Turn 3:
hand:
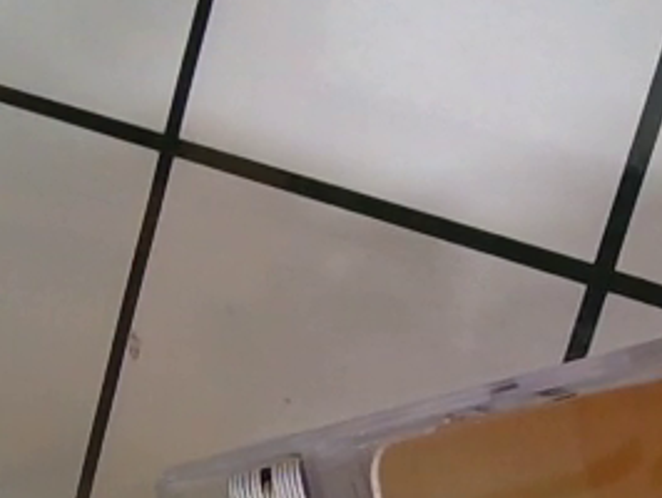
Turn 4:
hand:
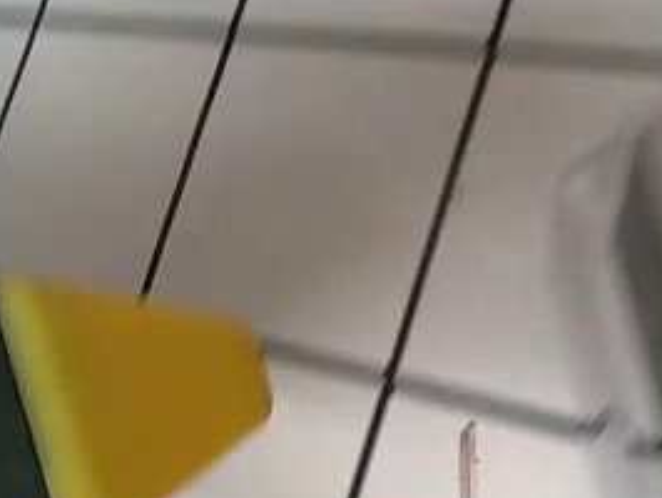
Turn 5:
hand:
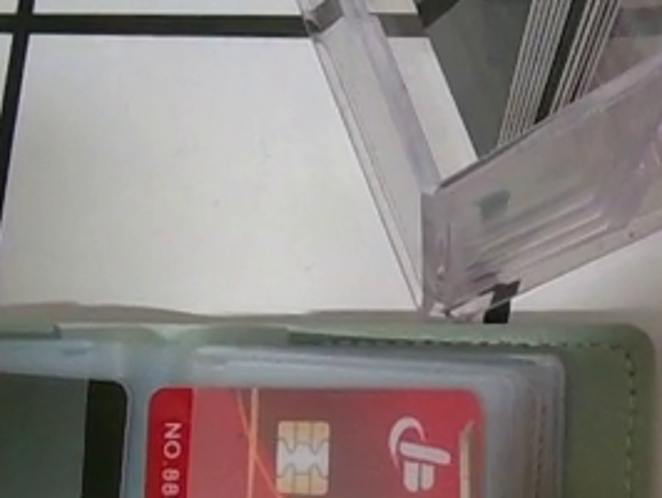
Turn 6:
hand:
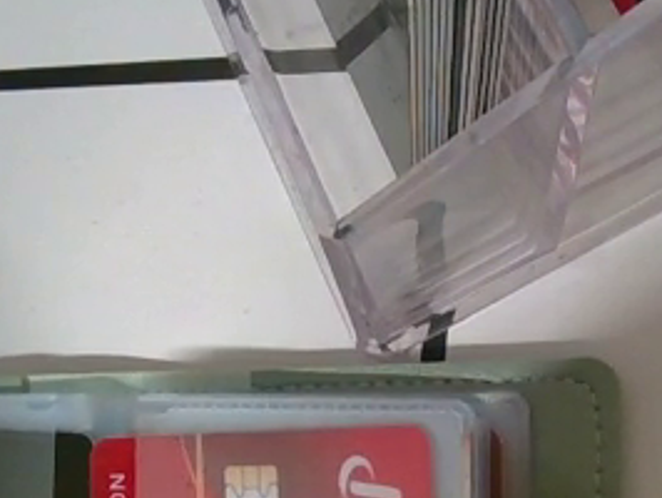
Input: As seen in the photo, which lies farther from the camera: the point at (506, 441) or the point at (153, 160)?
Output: point at (153, 160)
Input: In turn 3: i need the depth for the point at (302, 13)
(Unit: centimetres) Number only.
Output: 20.7
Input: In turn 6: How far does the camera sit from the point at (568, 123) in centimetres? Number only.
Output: 10.4
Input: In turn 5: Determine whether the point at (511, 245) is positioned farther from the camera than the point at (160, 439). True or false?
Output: false
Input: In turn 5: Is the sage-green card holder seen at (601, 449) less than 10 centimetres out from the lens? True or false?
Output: false
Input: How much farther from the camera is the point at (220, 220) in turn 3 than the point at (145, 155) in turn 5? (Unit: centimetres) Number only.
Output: 3.1
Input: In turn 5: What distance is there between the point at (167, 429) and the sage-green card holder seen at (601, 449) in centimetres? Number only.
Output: 6.8
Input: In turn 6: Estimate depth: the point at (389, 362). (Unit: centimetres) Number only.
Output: 15.1
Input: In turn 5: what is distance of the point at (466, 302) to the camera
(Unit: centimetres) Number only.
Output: 15.0
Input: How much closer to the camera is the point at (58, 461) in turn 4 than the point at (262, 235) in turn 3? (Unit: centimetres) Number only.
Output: 9.2
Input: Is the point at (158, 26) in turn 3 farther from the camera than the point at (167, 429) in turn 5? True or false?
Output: true
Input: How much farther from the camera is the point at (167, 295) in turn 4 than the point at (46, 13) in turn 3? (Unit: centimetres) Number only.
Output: 8.6
